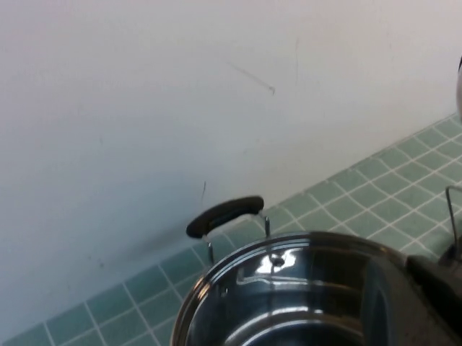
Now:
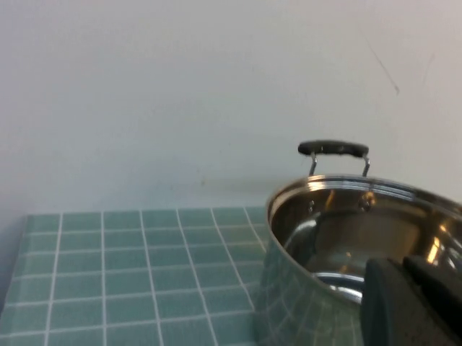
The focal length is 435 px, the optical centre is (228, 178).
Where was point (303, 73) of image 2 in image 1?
[165, 120]
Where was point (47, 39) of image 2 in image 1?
out of view
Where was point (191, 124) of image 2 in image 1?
[59, 223]
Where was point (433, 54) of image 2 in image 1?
[298, 41]
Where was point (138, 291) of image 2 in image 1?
out of view
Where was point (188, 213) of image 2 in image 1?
[99, 300]
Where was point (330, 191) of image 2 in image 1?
[236, 268]
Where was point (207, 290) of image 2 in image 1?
out of view
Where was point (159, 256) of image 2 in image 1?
out of view
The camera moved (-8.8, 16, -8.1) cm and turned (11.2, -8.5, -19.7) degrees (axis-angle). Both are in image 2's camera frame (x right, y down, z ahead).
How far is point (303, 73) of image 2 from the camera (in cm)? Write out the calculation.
In image 1: (165, 120)
Lens distortion: small
With the camera's turn undone = (165, 120) rotated by (-11.2, 8.5, 19.7) degrees = (238, 197)
Parallax in y = 197 - 73 = 124 px
Pixels from centre = 197 - 178 = 19 px
Depth = (focal length * move down - pixels from centre * move ahead) / parallax = (435 * 16 - 19 * (-8.1)) / 124 = (6960 - (-153.9)) / 124 = 7113.9 / 124 = 57.4 cm
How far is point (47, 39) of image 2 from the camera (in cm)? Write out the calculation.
In image 1: out of view, so can't triangulate
Depth ~ 47.8 cm
